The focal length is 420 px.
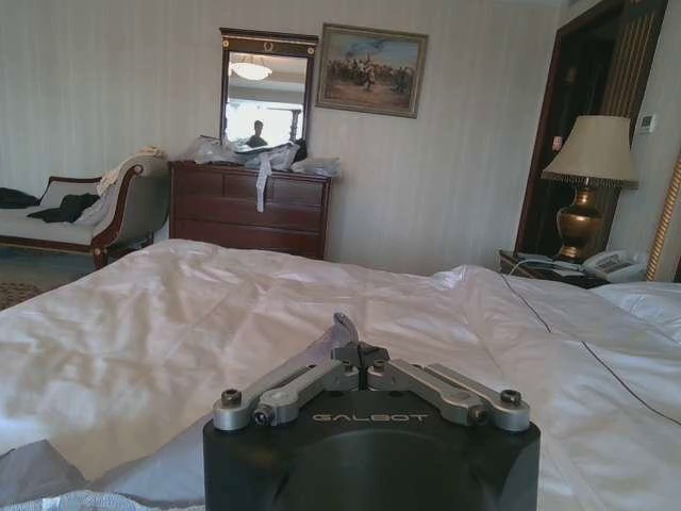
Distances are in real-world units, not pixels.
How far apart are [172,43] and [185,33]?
5.01 inches

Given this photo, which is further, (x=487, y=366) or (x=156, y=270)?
(x=156, y=270)

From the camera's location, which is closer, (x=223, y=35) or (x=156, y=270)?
(x=156, y=270)

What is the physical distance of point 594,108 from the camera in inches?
119.79

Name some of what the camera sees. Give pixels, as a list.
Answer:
- clothes (338, 333)

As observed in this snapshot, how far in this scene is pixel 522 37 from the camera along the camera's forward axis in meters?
3.170

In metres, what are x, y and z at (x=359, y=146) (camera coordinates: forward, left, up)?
(3.399, -0.196, 0.912)

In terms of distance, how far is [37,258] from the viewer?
3.276 metres

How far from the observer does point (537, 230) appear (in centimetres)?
333.0

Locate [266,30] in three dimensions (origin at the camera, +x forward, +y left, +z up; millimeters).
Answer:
(3224, 534, 1775)

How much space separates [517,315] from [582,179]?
1.400 metres

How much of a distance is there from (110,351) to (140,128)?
10.485 ft

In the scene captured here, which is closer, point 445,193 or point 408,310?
point 408,310

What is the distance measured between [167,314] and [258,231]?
217.6 centimetres

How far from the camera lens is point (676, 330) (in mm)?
1190

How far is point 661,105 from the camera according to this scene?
77.89 inches

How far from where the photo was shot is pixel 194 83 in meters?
3.331

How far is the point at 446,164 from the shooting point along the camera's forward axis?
3.405m
